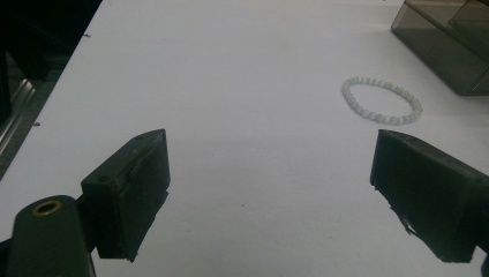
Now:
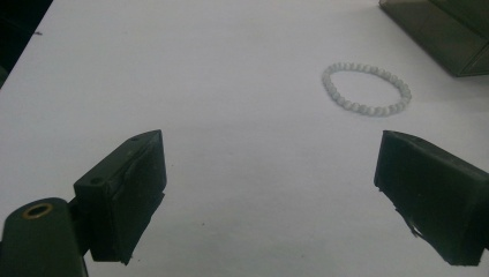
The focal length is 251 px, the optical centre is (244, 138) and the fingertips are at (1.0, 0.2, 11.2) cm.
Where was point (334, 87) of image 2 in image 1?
[353, 98]
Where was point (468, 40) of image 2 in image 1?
[472, 65]
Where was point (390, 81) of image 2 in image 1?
[402, 95]
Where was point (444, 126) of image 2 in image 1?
[451, 137]
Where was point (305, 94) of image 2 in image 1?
[326, 102]
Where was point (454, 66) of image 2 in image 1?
[460, 86]
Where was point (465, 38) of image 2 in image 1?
[470, 62]
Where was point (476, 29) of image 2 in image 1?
[480, 55]
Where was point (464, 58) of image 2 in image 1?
[468, 80]
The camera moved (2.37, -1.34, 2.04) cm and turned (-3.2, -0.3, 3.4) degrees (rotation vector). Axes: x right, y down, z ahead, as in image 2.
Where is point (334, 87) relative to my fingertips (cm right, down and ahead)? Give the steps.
In image 1: (353, 98)
Lens distortion: small
Without the rotation = (353, 98) rotated by (3.2, 0.3, -3.4) degrees = (353, 77)
Shift in x = 353 − 334 = 19 px
Pixels from centre = 353 − 244 = 109 px
Depth = (focal length × move right − pixels from centre × move ahead) ÷ shift = (251 × 2.37 − 109 × 2.04) ÷ 19 = (594.87 − 222.36) ÷ 19 = 372.51 ÷ 19 = 19.6 cm
Right of the camera = (x − centre x) × depth ÷ focal length = (334 − 244) × 19.6 ÷ 251 = 7.0 cm
Down from the camera = (y − centre y) × depth ÷ focal length = (87 − 138) × 19.6 ÷ 251 = -4.0 cm
Offset = (right, down, depth) − fingertips = (7.0, -4.0, 19.6) − (1.0, 0.2, 11.2) = (6.0, -4.2, 8.4) cm
Between the fingers? no
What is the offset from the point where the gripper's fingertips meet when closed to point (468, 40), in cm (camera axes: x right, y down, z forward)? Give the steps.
In image 1: (472, 65)
Lens distortion: small
Without the rotation = (472, 65) rotated by (3.2, 0.3, -3.4) degrees = (474, 35)
Shift in x = 474 − 468 = 6 px, too small to triangulate
Estimated depth ≈ 19.8 cm
Right of the camera = (x − centre x) × depth ÷ focal length = (468 − 244) × 19.8 ÷ 251 = 17.7 cm
Down from the camera = (y − centre y) × depth ÷ focal length = (40 − 138) × 19.8 ÷ 251 = -7.7 cm
Offset = (right, down, depth) − fingertips = (17.7, -7.7, 19.8) − (1.0, 0.2, 11.2) = (16.7, -7.9, 8.6) cm
Between the fingers? no
